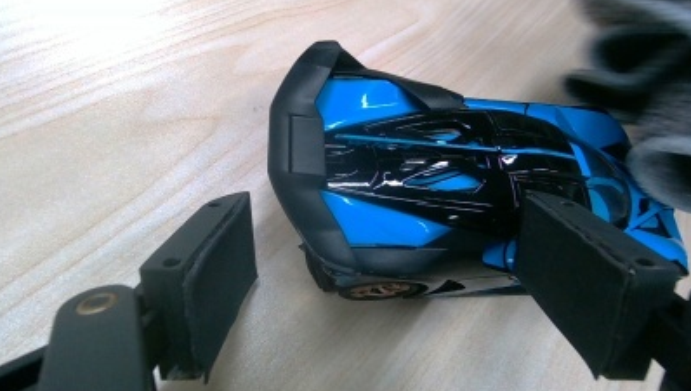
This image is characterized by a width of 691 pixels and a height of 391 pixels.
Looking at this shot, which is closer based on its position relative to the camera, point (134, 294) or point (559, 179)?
point (134, 294)

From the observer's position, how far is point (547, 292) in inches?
3.14

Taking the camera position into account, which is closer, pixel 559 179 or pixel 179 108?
pixel 559 179

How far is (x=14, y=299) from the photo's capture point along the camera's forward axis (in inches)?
3.54

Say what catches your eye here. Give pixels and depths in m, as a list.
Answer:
- toy car [448,198]: 0.086 m

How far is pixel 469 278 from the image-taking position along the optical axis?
0.290ft

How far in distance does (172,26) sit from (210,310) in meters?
0.12

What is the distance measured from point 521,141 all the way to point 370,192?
4.2 centimetres

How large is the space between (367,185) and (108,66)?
4.04 inches

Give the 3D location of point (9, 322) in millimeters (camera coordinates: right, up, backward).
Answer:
(-78, -29, -88)

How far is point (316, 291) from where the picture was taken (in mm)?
110

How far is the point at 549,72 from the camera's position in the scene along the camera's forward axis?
0.635 feet

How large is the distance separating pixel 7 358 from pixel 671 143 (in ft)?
0.59

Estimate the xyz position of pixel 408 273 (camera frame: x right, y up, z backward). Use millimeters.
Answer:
(13, -17, -80)

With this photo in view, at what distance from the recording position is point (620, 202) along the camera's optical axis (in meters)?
0.10

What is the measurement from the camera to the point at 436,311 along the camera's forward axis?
4.60 inches

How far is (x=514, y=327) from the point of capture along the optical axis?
122mm

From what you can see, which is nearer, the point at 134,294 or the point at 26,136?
the point at 134,294
